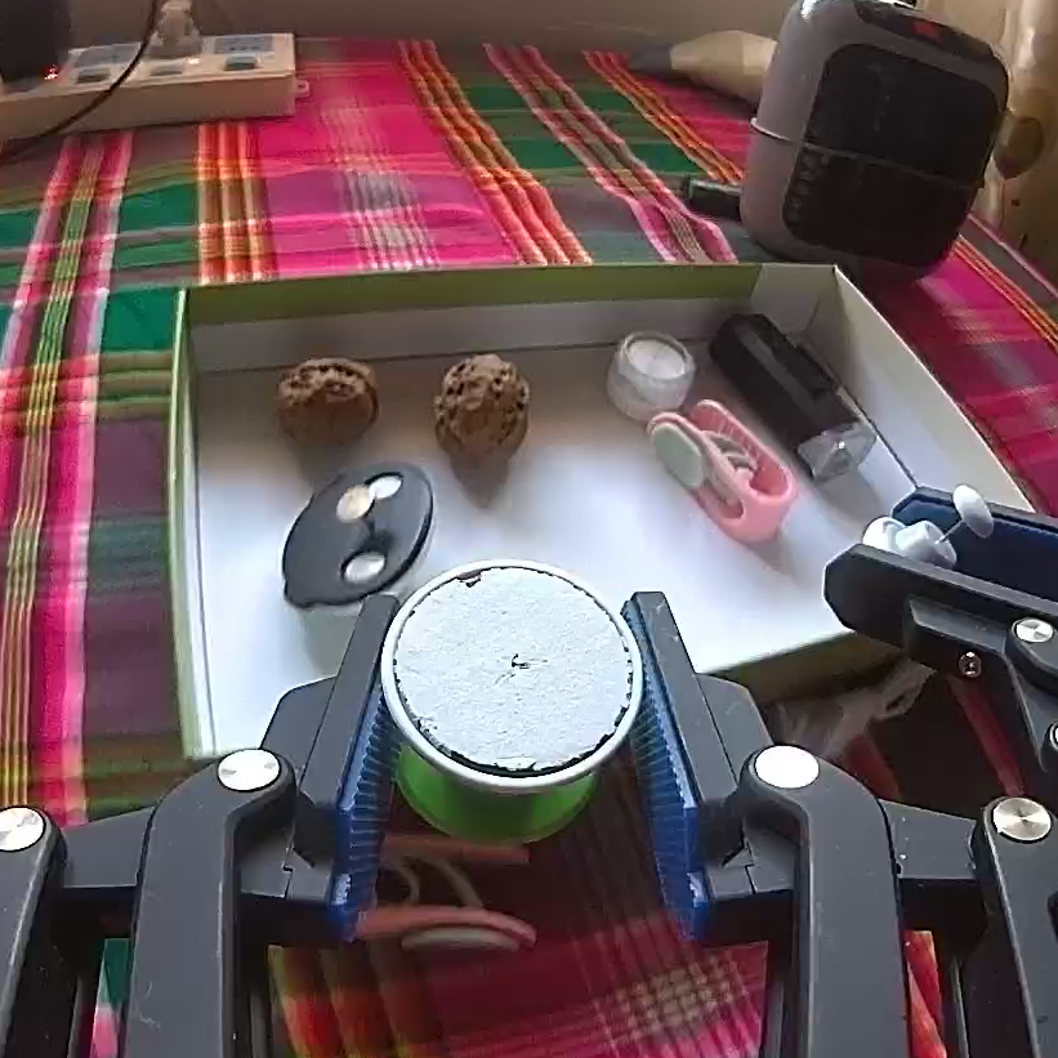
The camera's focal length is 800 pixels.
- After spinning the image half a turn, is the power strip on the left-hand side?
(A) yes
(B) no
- B
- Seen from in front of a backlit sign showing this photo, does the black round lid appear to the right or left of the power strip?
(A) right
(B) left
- A
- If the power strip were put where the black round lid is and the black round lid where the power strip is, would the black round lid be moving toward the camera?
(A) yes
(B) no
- B
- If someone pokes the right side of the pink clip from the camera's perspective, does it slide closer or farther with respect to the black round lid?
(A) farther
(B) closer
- B
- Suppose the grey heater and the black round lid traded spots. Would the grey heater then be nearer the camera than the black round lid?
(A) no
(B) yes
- B
